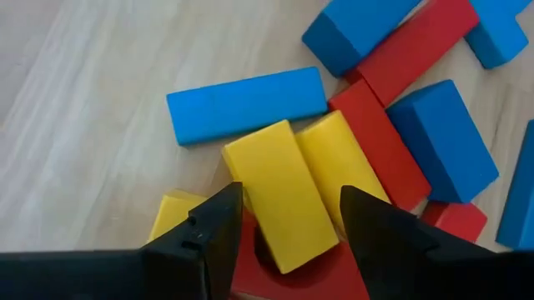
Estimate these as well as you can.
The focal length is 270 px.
Please state whether the long red block located at (456, 217) is down or up from the yellow block located at (264, 158) in the image frame.

down

With the yellow block located at (264, 158) as the goal, is the required motion of the long red block located at (456, 217) to the left or to the right in the image?

left

Is the yellow block located at (264, 158) skinnier than 1.2 cm?

no

